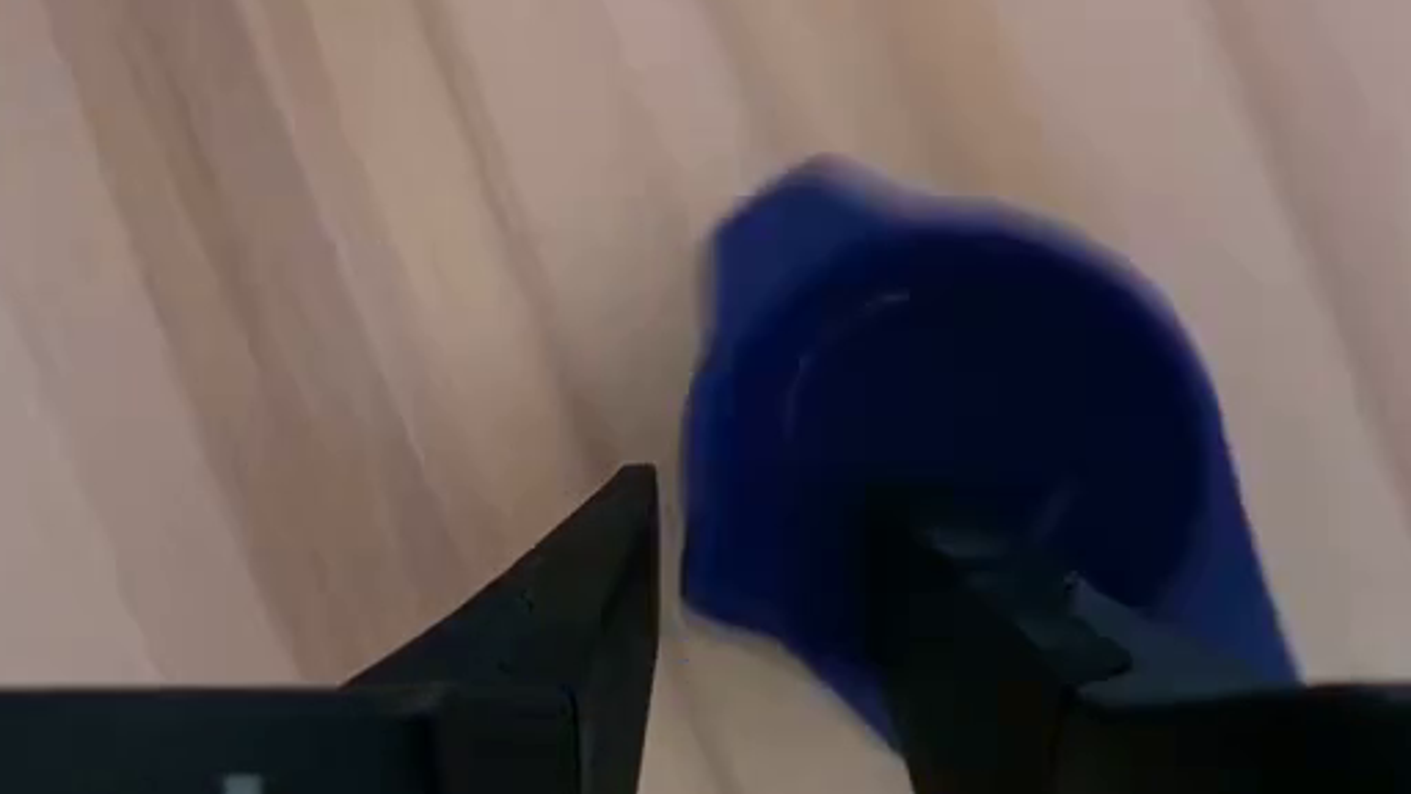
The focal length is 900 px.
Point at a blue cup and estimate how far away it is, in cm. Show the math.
Location: (949, 357)
Endpoints: (686, 466), (1213, 398)
Size in pixels = sqrt((1213 - 686)^2 + (466 - 398)^2) = 531 px
True size ≈ 5.8 cm
Distance = focal length * true size / size in pixels = 900 * 5.8 / 531 = 9.8 cm
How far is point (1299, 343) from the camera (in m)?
0.114
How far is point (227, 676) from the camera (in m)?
0.127
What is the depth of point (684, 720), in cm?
12.2
